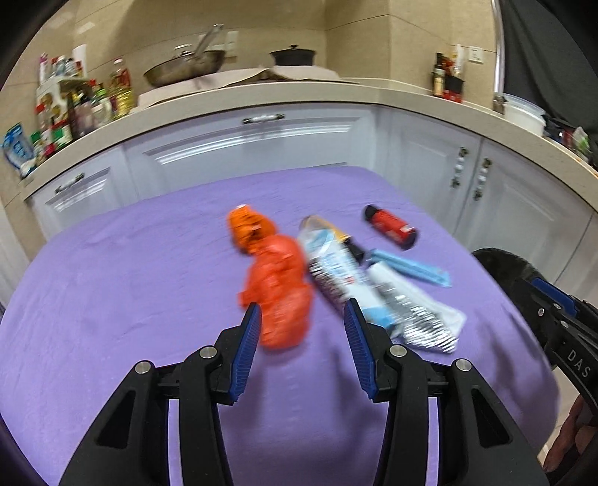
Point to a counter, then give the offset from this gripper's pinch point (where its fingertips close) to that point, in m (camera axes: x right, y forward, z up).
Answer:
(299, 94), offset (-0.008, 0.401, 0.474)

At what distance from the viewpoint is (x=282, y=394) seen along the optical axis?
129mm

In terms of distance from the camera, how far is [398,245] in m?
0.24

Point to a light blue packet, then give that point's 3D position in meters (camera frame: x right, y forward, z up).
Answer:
[411,267], at (0.100, 0.195, -0.015)

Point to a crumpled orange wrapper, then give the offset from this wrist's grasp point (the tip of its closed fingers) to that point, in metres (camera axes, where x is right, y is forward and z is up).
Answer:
(279,284), offset (-0.015, 0.020, 0.013)

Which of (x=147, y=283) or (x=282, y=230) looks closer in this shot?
(x=147, y=283)

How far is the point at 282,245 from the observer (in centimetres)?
17.8

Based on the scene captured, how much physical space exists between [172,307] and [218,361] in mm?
139

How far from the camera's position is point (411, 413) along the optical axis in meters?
0.05

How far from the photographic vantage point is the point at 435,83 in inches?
25.46

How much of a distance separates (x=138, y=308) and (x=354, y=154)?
78.4cm

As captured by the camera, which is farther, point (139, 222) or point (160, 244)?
point (139, 222)

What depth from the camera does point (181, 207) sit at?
0.32 m

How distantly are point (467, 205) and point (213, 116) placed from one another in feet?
2.35

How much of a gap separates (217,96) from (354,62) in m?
0.74

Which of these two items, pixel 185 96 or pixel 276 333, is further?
pixel 185 96

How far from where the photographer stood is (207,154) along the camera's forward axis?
55.0 cm

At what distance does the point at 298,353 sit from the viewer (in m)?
0.15

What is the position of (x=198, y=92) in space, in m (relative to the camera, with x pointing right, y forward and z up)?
(-0.279, 0.458, 0.427)

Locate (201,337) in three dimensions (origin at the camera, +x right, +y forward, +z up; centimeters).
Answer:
(-8.0, 15.9, -6.7)

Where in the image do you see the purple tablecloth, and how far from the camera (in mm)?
(112, 280), 201 mm
